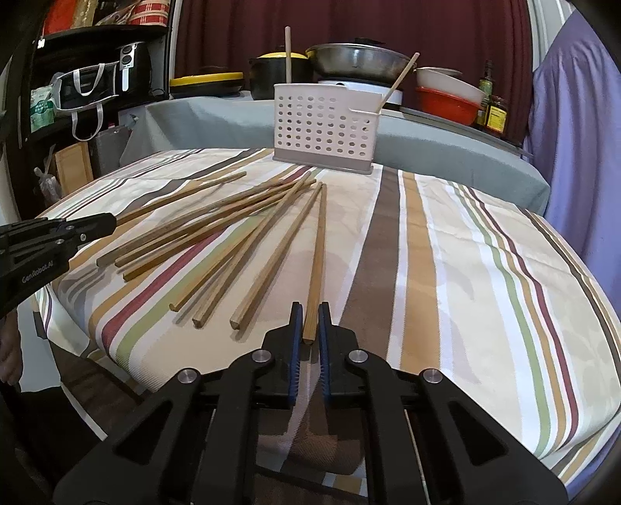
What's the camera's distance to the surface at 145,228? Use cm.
20.3
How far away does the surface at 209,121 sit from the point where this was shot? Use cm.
58.1
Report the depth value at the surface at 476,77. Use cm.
63.0
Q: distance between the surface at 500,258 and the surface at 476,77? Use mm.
1009
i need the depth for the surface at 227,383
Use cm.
6.4
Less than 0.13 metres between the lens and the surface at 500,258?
No
